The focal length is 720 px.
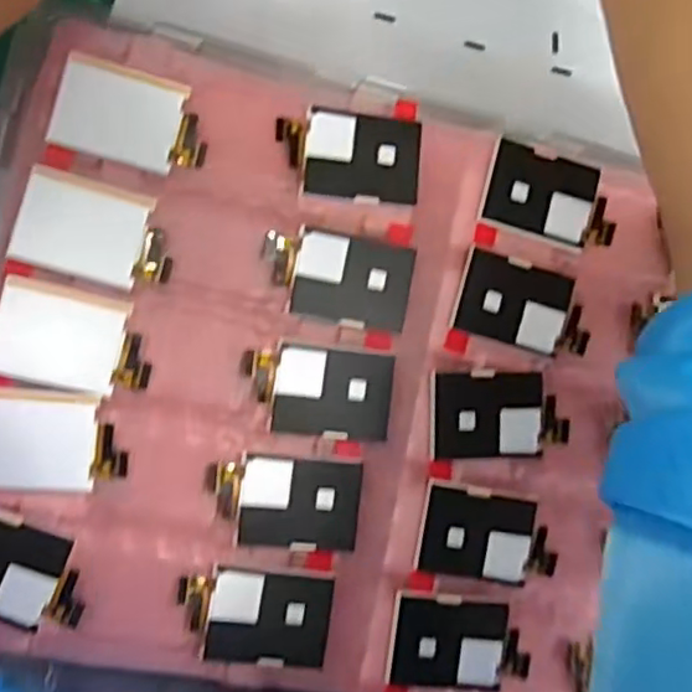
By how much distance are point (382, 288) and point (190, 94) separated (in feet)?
0.35

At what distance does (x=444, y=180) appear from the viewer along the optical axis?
11.84 inches

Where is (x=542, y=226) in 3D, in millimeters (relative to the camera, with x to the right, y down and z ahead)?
(79, -50, 305)

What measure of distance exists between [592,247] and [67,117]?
21.8 centimetres

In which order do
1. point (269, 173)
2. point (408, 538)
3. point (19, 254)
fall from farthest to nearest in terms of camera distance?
point (408, 538)
point (269, 173)
point (19, 254)

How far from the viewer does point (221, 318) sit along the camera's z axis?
27.2 cm

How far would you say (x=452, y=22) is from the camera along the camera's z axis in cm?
35.3

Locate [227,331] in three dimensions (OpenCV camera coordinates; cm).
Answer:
(-4.6, -0.6, 27.4)

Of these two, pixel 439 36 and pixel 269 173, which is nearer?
pixel 269 173

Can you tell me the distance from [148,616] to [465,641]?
0.414 ft

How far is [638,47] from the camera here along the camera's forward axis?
0.24 meters

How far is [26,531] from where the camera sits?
25.2cm

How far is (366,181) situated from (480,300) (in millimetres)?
66

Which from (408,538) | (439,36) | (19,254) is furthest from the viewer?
(439,36)

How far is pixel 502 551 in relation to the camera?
30.9 centimetres

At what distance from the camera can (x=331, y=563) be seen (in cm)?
29.2

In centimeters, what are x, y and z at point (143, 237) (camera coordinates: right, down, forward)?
(-7.6, -4.1, 25.9)

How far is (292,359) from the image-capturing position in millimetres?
279

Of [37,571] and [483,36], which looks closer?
[37,571]

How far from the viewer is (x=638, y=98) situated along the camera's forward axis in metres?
0.25

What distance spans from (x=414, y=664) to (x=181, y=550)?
0.10 metres

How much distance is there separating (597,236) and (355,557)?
0.17 metres

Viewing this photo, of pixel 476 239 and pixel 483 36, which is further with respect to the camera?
pixel 483 36
